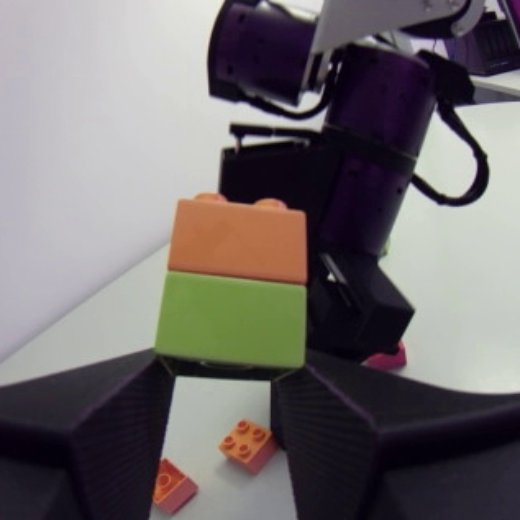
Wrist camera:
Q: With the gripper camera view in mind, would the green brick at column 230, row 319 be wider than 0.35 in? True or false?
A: true
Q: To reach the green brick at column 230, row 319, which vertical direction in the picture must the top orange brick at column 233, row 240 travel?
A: down
